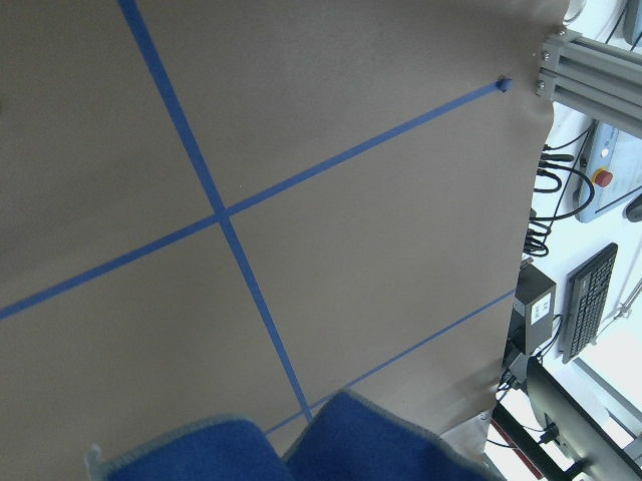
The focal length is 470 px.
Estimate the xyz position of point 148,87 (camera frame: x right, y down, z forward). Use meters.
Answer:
(-0.122, -0.110, 0.329)

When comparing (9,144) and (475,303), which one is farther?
(475,303)

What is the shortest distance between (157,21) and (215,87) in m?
0.059

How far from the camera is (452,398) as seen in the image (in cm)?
93.9

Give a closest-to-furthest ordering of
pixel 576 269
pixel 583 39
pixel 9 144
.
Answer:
pixel 9 144 < pixel 583 39 < pixel 576 269

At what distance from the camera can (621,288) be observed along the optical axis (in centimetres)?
133.5

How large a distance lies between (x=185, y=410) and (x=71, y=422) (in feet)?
0.404

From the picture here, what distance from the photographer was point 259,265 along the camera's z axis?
0.477 metres

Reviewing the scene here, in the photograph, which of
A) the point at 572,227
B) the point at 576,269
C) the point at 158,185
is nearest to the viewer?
the point at 158,185

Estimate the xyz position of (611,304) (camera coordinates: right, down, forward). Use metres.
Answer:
(0.857, 0.180, 1.376)

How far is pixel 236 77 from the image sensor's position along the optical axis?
0.354 m

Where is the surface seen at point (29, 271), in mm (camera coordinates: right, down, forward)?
(-229, 22, 365)

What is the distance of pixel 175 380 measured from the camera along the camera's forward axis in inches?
20.39

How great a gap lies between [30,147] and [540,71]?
48.6 centimetres

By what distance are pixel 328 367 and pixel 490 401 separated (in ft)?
1.899

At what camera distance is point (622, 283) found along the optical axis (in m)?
1.312

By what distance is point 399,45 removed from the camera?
1.335 ft

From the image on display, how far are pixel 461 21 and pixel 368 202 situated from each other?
19.2 cm

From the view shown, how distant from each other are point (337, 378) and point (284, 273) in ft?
0.829

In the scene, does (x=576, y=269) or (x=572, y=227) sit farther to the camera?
(x=576, y=269)

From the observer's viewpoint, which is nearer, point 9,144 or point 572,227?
point 9,144

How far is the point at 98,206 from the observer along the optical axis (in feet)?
1.187

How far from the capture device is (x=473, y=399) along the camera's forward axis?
3.277 feet
